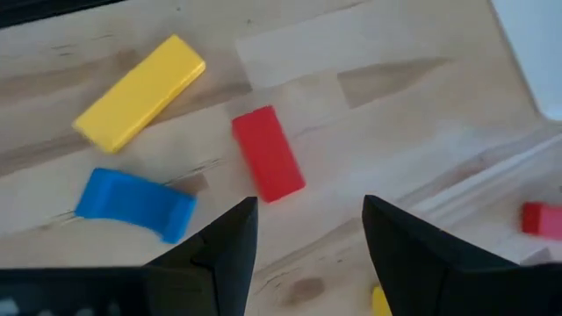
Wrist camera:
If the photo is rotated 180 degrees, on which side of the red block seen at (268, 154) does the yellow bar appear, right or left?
right
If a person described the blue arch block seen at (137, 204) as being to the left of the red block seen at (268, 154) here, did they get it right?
yes
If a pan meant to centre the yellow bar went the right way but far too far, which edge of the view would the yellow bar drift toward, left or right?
right
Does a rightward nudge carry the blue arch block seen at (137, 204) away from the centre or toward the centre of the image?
toward the centre
